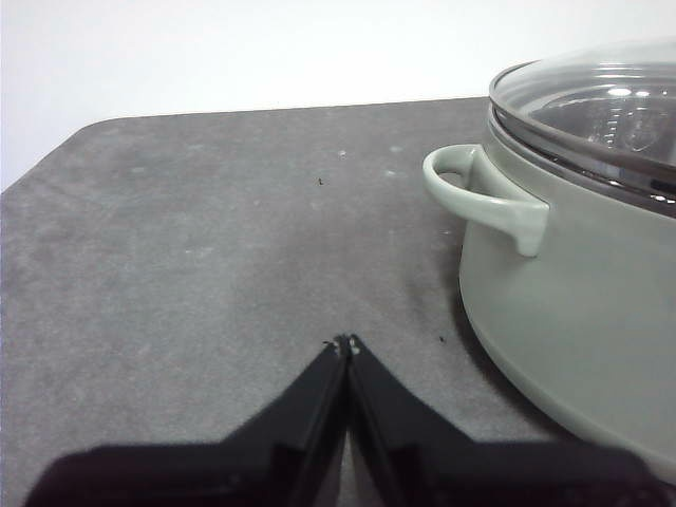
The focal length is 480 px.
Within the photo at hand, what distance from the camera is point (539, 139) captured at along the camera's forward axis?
19.7 centimetres

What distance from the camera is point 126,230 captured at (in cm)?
43.7

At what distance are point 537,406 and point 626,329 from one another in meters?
0.076

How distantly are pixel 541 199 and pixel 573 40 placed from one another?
647 millimetres

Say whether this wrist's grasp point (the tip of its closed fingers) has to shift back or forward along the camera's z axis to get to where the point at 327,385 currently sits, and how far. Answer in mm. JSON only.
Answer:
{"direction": "back", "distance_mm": 33}

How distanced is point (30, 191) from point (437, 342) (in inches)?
18.44

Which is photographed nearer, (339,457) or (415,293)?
(339,457)

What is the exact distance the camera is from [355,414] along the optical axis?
4.12 inches

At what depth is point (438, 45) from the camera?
70.3cm

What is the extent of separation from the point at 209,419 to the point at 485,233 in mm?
176

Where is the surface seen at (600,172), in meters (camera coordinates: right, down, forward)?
(0.091, -0.029, 0.173)

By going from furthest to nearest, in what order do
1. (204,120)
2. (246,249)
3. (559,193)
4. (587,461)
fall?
(204,120) > (246,249) > (559,193) > (587,461)

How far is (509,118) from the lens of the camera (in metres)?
0.215

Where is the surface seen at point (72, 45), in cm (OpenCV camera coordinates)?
(-38.0, -28.9, 66.7)

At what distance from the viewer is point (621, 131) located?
1.005 feet

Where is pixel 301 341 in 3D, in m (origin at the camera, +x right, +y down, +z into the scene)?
(-0.029, 0.056, 0.308)

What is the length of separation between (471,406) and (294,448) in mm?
212

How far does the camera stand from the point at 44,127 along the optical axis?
724 mm

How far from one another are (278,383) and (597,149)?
20.3cm

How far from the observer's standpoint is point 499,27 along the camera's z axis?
69.5 centimetres

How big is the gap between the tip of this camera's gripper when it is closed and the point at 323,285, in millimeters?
224

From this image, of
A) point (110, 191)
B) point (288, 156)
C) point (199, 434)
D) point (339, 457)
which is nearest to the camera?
point (339, 457)

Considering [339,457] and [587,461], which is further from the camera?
[339,457]

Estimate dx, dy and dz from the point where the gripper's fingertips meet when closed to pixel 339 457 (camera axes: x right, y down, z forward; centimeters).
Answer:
(-0.2, 2.4, -1.3)

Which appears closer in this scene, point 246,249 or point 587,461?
point 587,461

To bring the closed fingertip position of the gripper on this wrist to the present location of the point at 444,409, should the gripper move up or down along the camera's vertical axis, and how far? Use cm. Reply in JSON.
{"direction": "down", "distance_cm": 5.7}

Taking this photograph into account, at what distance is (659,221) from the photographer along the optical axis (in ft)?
0.527
